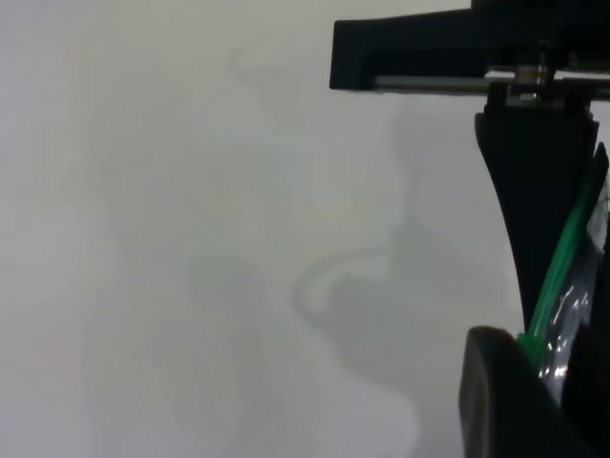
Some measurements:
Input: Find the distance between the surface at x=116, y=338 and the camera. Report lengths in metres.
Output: 0.384 metres.
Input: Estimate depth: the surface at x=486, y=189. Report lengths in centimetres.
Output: 40.5 centimetres.
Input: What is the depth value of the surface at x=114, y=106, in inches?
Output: 18.5 inches.
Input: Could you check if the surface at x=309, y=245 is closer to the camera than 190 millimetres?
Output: No.
